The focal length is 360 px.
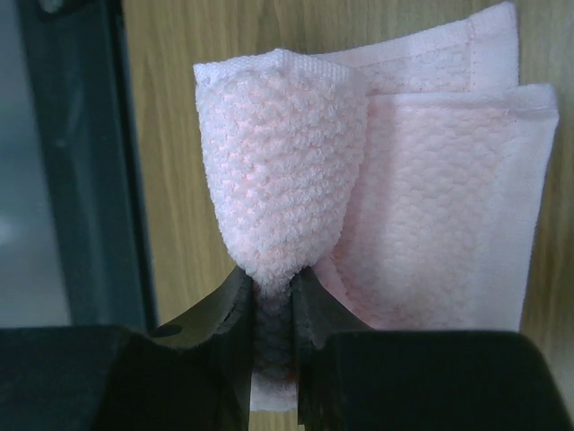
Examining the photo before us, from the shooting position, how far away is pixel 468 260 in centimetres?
11.9

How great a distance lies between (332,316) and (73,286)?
0.940 ft

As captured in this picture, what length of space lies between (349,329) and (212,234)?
0.13m

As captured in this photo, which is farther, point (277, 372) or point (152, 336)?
point (277, 372)

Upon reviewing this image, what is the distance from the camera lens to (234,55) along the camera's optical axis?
15.7 cm

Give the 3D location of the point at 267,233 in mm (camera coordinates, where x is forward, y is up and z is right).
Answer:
(110, -5, -7)

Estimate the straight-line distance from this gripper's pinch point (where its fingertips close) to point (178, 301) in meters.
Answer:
0.10

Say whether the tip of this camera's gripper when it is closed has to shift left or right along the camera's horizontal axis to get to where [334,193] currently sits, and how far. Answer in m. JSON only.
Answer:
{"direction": "right", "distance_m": 0.020}

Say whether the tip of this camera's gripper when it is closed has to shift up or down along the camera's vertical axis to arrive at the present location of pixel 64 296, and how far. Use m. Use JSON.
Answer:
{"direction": "down", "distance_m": 0.050}

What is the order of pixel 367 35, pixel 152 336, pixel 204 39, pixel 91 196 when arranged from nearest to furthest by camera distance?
pixel 152 336 → pixel 367 35 → pixel 204 39 → pixel 91 196

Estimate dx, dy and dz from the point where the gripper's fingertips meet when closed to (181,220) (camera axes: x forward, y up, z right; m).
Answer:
(0.052, 0.018, -0.056)

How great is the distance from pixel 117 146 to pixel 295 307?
183 mm

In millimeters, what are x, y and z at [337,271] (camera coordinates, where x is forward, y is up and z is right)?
(147, -22, 20)

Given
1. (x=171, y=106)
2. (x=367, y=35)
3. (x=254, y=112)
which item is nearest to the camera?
(x=254, y=112)

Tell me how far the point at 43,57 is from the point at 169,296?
189 mm

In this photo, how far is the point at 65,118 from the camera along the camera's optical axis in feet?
0.81

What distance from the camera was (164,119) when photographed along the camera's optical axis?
191 mm

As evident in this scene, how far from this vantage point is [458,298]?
12.3 centimetres

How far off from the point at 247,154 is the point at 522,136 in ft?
0.27

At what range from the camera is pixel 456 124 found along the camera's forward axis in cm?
11.1

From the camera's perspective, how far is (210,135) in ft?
0.36

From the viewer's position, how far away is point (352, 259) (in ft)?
0.47

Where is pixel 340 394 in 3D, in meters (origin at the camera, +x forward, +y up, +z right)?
(0.031, -0.016, 0.005)

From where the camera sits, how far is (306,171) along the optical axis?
4.36 inches

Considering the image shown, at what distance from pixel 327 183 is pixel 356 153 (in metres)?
0.02

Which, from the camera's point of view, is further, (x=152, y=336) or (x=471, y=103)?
(x=471, y=103)

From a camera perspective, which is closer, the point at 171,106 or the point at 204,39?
the point at 204,39
